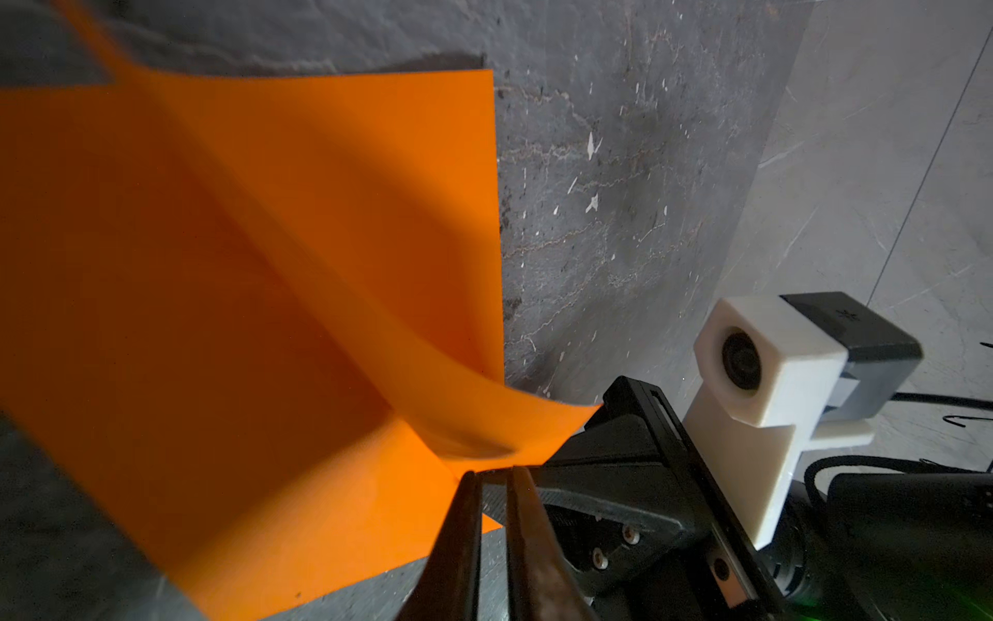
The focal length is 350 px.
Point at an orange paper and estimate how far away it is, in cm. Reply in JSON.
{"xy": [253, 322], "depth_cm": 6.6}
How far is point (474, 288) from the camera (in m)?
0.11
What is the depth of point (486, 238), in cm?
10.7
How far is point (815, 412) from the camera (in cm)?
10.4
